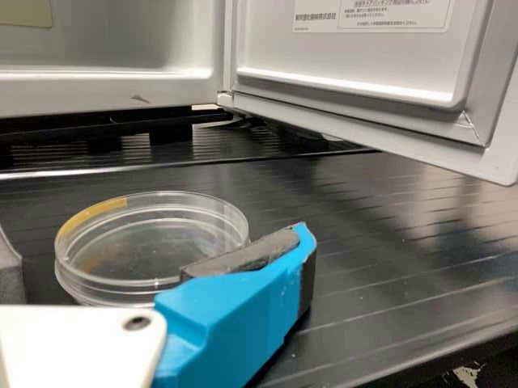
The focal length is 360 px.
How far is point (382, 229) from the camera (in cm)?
25.4
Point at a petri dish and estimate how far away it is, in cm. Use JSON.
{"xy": [149, 243], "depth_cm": 21.4}
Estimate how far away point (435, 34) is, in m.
0.253
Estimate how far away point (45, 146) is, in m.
0.392
